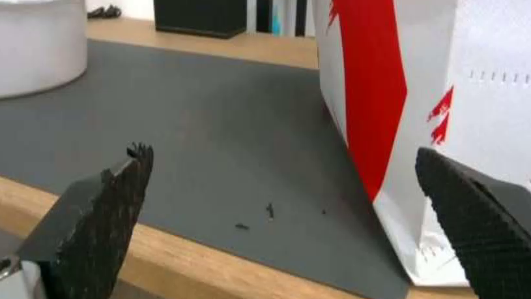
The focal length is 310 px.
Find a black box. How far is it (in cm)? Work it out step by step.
Position in the image: (192, 5)
Edges: (154, 4), (246, 9)
Size in pixels = √((246 - 154)² + (9 - 4)²) = 92 px
Real size ≈ 22.6 cm
Depth = focal length · real size / size in pixels = 310 · 22.6 / 92 = 76.2 cm
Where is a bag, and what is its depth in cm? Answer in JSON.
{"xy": [442, 17], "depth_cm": 15.2}
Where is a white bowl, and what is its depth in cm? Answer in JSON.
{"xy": [16, 38], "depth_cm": 37.1}
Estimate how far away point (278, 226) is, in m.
0.246
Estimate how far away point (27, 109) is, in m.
0.411
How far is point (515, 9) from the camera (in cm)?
15.0
